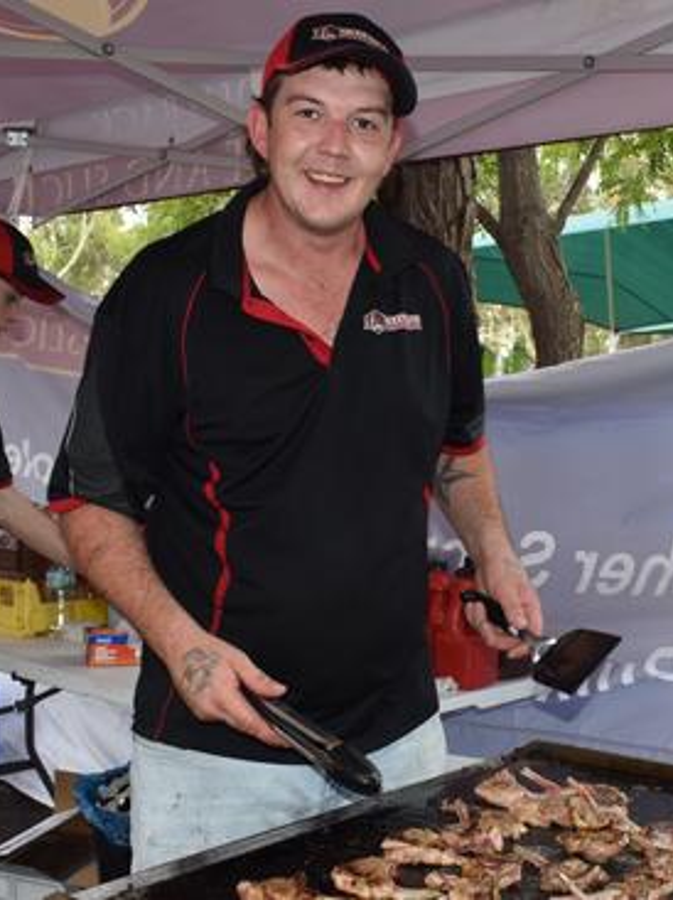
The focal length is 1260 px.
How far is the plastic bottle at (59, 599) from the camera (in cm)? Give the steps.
Opposite edges: (60, 565), (60, 633)
Actual span ≈ 24.0 cm
Apparent span = 633 − 565 = 68 px
Distance from the camera = focal length × actual span ÷ apparent span = 1260 × 24.0 ÷ 68 = 444.7 cm
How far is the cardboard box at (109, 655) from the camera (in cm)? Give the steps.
Opposite edges: (85, 656), (139, 656)
Actual span ≈ 17.1 cm
Apparent span = 139 − 85 = 54 px
Distance from the camera = focal length × actual span ÷ apparent span = 1260 × 17.1 ÷ 54 = 399.0 cm
